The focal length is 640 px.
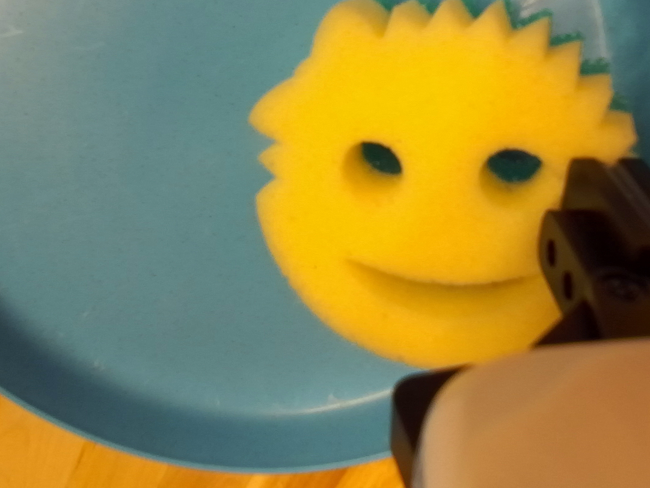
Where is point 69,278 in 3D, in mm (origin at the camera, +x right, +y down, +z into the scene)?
(-89, 12, 227)

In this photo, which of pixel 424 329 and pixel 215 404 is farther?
pixel 215 404

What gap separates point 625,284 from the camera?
111 mm

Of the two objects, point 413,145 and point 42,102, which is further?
point 42,102

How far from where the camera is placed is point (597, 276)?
11.4 cm

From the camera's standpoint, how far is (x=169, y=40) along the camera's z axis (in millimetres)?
189

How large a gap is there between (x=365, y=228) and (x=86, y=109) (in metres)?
0.098

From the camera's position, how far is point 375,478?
0.928 ft

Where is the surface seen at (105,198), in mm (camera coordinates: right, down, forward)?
(-72, -15, 213)

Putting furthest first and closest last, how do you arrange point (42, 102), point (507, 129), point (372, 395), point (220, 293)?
1. point (372, 395)
2. point (220, 293)
3. point (42, 102)
4. point (507, 129)

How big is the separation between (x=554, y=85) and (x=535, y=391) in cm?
9.3

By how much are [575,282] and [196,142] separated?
0.127 m

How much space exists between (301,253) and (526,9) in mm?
98

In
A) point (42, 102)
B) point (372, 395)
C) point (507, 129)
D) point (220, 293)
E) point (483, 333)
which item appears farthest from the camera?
point (372, 395)

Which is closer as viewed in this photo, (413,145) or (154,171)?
(413,145)

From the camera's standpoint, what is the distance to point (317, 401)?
0.253m

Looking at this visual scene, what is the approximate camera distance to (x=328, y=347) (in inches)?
9.58

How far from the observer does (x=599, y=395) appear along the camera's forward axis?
0.072 m

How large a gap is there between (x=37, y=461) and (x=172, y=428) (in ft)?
0.234

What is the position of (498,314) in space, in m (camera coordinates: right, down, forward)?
(0.046, 0.019, 0.170)

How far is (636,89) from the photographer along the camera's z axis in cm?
18.6

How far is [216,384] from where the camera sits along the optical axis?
0.250 m
